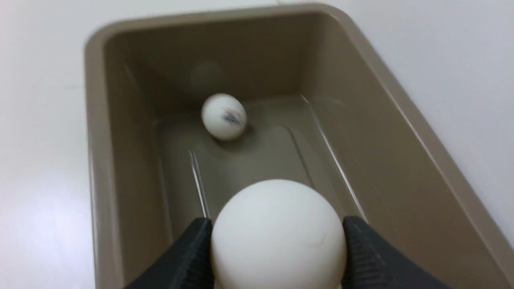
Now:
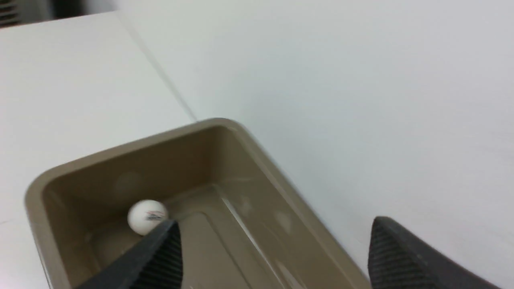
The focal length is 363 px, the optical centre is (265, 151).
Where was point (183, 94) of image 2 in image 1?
out of view
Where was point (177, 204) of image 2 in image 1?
[258, 110]
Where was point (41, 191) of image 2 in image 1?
[103, 46]
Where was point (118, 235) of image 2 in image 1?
[188, 131]
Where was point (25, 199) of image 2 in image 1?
[85, 52]
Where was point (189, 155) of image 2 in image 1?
[285, 48]
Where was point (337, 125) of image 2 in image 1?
out of view
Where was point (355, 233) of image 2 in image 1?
out of view
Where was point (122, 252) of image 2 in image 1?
[186, 148]
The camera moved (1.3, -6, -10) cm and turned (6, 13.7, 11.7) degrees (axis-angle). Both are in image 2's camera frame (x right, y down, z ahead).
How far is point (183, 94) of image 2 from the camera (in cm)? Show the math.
Same point in image 1: out of view, so can't triangulate
Depth ≈ 55.9 cm
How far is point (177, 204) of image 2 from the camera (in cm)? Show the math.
Same point in image 1: (258, 110)
Lens distortion: small
Corrected for the turn = (258, 110) rotated by (-6, -13.7, -11.7) degrees = (165, 159)
Parallax in y = 159 − 204 = -45 px
Pixels from centre = 159 − 151 = 8 px
Depth = (focal length × move down − pixels from centre × move ahead) ÷ parallax = (363 × (-6) − 8 × (-10)) ÷ (-45) = (-2178 − (-80)) ÷ (-45) = -2098 ÷ (-45) = 46.6 cm
